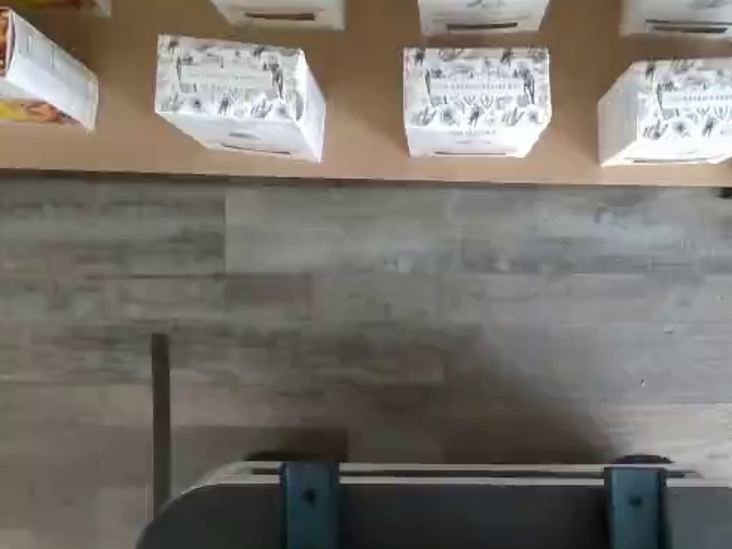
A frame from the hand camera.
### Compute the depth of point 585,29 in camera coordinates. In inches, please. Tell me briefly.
Seen from the camera, point 585,29 lies at a depth of 36.9in.

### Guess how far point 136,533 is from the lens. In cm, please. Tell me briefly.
Point 136,533 lies at roughly 102.3cm from the camera.

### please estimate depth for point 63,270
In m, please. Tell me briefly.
Relative to the camera, point 63,270 sits at a depth of 1.037m.

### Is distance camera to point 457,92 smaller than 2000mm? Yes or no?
Yes.

